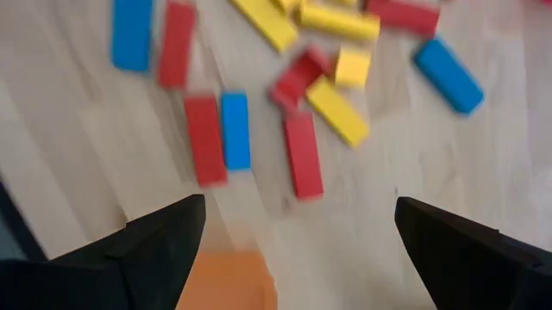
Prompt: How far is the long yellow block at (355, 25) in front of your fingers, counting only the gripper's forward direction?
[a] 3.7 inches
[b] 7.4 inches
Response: [b]

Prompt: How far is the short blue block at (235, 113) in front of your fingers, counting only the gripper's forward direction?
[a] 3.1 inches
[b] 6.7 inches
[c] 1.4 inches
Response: [b]

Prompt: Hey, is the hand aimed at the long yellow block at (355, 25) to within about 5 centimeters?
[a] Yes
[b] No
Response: [b]

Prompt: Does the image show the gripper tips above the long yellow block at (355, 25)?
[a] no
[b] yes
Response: [a]

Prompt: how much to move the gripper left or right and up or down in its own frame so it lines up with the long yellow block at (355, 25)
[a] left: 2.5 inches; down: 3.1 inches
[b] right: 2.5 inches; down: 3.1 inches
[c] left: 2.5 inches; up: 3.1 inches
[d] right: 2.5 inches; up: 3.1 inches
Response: [d]

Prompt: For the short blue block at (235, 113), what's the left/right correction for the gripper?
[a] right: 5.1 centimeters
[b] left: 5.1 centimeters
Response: [b]

